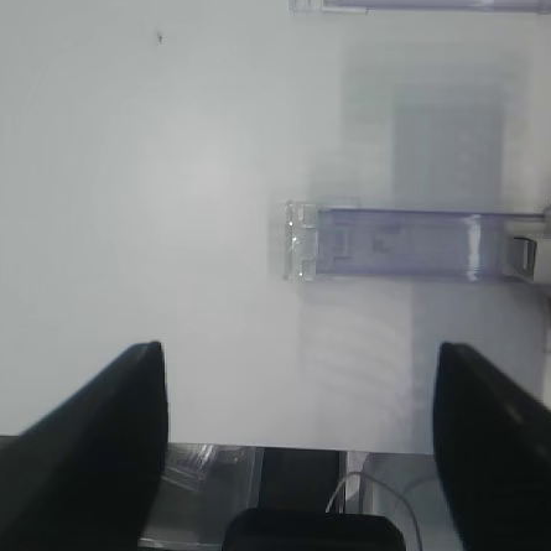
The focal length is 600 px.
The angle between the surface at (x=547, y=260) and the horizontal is 7°.
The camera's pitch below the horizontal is 77°.
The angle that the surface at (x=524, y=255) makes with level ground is 84°.
